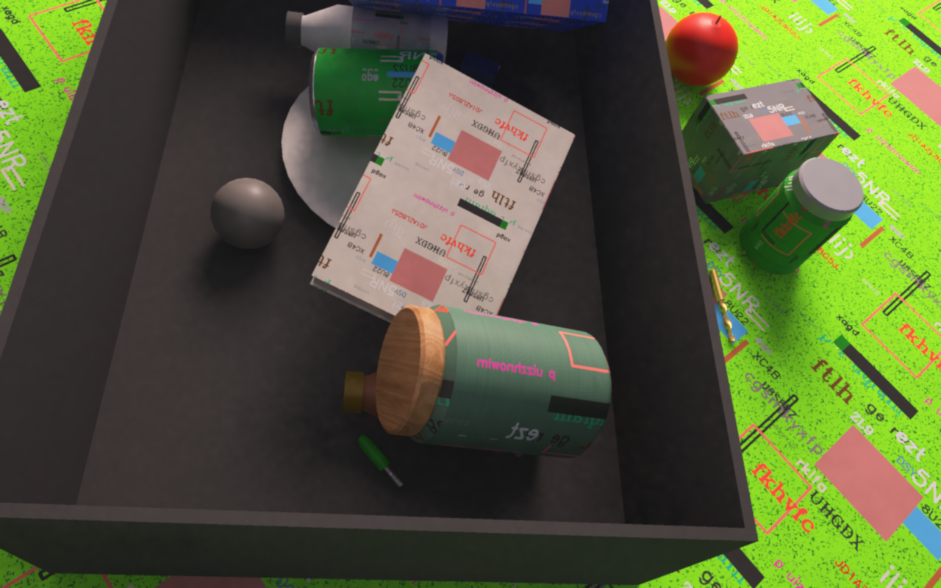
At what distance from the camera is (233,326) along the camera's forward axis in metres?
0.577

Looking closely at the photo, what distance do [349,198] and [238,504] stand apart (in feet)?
0.880

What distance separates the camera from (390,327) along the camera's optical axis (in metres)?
0.467

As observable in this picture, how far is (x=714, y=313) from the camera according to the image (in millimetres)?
461

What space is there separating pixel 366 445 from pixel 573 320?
209 mm

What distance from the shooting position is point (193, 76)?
687 mm

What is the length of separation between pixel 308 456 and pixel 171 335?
0.464 feet

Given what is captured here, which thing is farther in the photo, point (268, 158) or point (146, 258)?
point (268, 158)

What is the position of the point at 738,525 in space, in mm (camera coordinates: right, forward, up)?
(146, 404, -126)

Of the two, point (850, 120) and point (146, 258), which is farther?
point (850, 120)

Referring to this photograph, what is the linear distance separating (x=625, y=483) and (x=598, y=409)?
0.139 m

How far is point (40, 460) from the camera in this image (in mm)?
429

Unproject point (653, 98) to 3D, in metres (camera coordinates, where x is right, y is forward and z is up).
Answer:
(0.142, 0.573, 0.151)

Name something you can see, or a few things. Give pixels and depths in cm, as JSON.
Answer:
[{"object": "jar", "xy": [801, 215], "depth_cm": 63.1}, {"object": "box", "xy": [753, 138], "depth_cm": 67.8}]

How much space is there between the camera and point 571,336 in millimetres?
470

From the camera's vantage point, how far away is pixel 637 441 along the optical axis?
55.0 centimetres

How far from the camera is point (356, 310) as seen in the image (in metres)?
0.603

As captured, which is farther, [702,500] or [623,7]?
[623,7]
